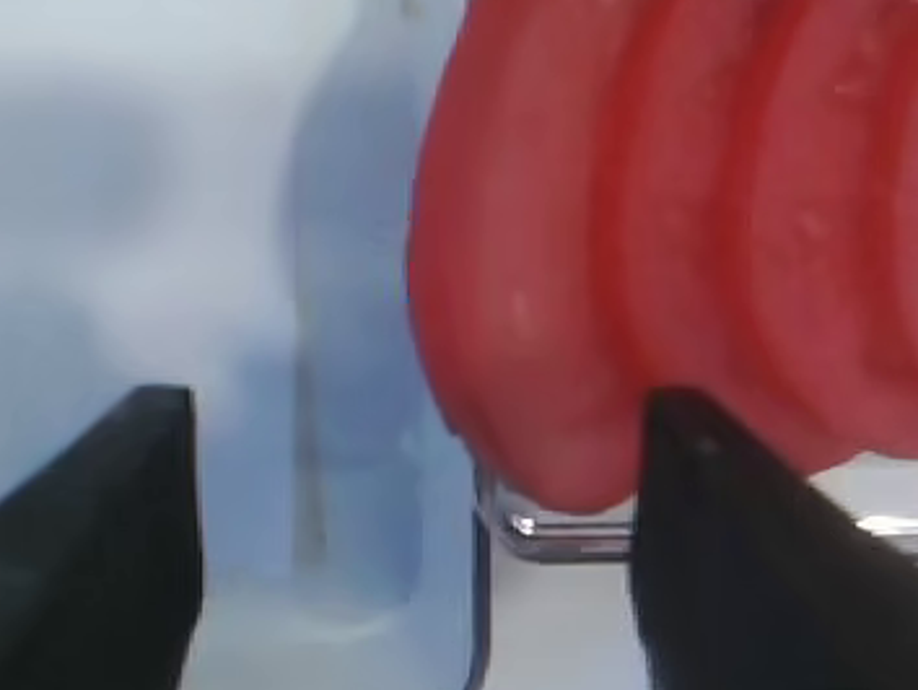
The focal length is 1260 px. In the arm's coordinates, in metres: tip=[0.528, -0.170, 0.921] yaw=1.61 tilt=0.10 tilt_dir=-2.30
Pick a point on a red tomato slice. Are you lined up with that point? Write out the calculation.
Red tomato slice: at (532, 385)
Where the gripper would land: (430, 386)
Offset right in the picture ≈ 0.012 m
Offset up in the picture ≈ -0.002 m
Picture right, in the arm's axes = (cos(yaw), sin(yaw)) = (cos(1.61), sin(1.61)) = (-0.039, 0.999)
Picture up, in the arm's axes = (-sin(yaw), cos(yaw)) = (-0.999, -0.039)
Move = offset right × picture right + offset up × picture up = 0.012 × (-0.039, 0.999) + (-0.002) × (-0.999, -0.039) = (0.002, 0.012) m
Goal = tip + move = (0.528, -0.170) + (0.002, 0.012) = (0.530, -0.158) m
Distance to move = √(0.002² + 0.012²) = 0.012 m
Lined up (within 0.02 m)? 0.012 < 0.02, so yes
